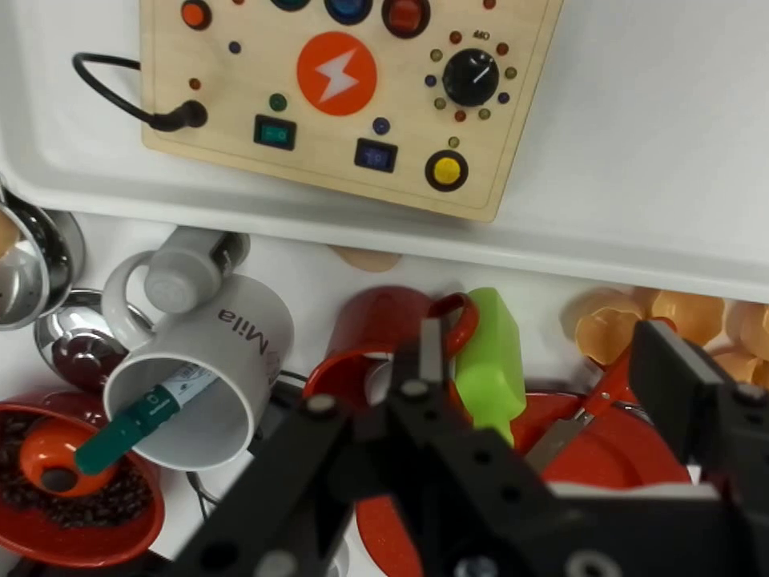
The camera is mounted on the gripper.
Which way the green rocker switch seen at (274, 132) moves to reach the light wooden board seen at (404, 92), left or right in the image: right.
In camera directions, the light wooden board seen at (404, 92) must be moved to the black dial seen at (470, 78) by 3.2 cm to the right, 0.3 cm up and 1.0 cm back.
